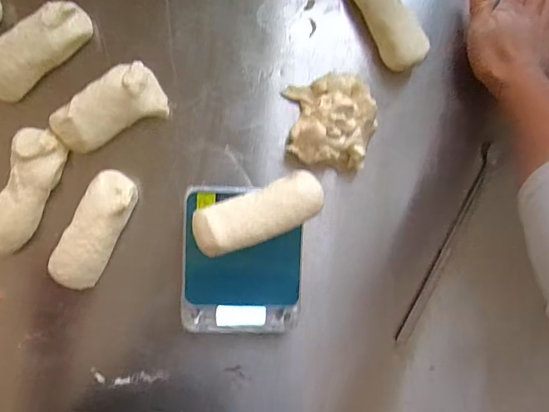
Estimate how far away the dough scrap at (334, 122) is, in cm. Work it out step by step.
Endpoints: (338, 72), (339, 171)
Actual size ~ 8.9 cm
Size in pixels = sqrt((339 - 338)**2 + (171 - 72)**2) = 99 px
Focal length ~ 430 px
Distance from the camera = focal length * actual size / size in pixels = 430 * 8.9 / 99 = 38.7 cm
